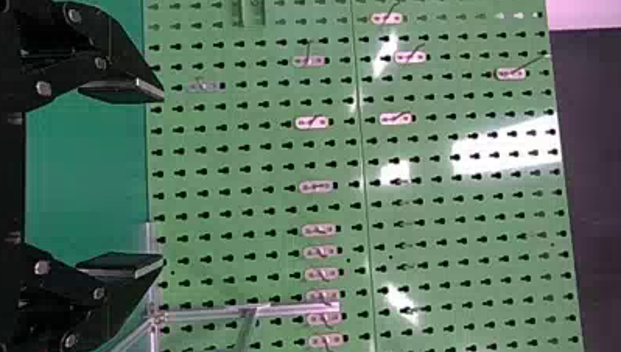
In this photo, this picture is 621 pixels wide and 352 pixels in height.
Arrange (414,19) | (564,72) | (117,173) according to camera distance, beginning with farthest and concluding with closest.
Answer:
(564,72) → (414,19) → (117,173)

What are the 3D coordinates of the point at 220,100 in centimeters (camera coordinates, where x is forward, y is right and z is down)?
(78.1, -21.1, -17.6)

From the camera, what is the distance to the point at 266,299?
0.758m

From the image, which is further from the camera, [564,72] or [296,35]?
[564,72]

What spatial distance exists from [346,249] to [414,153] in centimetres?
28.1

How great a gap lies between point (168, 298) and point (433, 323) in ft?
1.995

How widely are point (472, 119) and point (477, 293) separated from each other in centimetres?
41.7

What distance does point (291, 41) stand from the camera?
2.622 feet

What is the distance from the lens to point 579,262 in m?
0.892

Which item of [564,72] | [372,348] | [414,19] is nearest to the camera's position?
[372,348]

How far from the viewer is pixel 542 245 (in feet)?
2.664

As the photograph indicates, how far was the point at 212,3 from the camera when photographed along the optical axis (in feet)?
2.609

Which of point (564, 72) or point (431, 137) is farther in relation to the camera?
point (564, 72)

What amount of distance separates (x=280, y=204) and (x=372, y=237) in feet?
0.743

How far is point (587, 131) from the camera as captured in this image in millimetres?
905

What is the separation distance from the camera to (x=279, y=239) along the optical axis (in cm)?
76.9

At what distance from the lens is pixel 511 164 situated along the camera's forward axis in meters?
0.820

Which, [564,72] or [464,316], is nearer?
[464,316]

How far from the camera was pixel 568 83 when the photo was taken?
90.7 cm

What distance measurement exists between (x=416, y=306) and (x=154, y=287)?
59.8 cm

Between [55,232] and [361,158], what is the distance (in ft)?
1.954

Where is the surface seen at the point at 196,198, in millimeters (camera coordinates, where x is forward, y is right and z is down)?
(761, -259, 51)

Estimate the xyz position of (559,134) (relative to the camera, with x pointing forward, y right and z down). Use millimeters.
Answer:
(835, 617, -102)
